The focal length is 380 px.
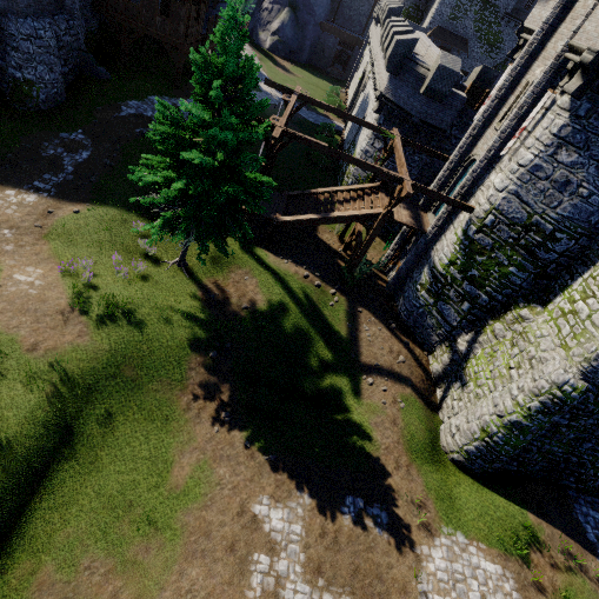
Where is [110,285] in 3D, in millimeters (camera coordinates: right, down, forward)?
(-7993, -659, 15778)

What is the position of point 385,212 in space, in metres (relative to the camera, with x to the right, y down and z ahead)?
(4.08, -4.21, 17.71)

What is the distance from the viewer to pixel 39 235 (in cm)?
1675

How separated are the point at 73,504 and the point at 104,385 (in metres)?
3.55

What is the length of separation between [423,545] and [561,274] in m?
11.7

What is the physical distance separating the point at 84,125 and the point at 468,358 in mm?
23925

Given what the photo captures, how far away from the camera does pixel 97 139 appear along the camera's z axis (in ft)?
66.6

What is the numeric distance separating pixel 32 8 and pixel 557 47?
1002 inches

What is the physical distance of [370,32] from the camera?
4674cm

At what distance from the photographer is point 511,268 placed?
639 inches

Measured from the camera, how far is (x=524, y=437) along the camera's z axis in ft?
47.8

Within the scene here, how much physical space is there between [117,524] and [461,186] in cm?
1883

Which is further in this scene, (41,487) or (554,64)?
(554,64)

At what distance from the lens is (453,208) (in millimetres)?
18419

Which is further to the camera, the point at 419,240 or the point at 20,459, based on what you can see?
the point at 419,240

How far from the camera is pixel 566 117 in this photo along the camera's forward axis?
44.0 ft

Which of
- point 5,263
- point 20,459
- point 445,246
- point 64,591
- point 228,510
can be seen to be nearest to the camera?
point 64,591

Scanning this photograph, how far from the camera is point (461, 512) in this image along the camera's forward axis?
14772 millimetres

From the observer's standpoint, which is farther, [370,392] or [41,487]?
[370,392]

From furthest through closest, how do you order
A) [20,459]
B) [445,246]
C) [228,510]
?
[445,246] → [228,510] → [20,459]

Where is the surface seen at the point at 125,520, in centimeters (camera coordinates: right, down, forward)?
(-514, 646, 1153)

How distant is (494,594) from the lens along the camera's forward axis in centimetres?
1304

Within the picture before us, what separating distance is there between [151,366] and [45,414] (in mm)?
3517
